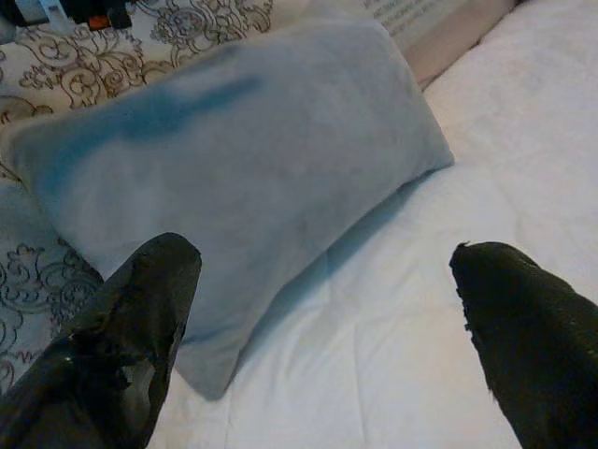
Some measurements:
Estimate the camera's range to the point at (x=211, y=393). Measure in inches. 11.9
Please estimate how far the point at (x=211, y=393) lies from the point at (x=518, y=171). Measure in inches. 15.3
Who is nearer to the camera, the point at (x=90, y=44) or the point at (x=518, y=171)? point at (x=90, y=44)
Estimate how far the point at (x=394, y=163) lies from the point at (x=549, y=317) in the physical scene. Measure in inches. 13.3
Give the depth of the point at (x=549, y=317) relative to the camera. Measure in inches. 2.6
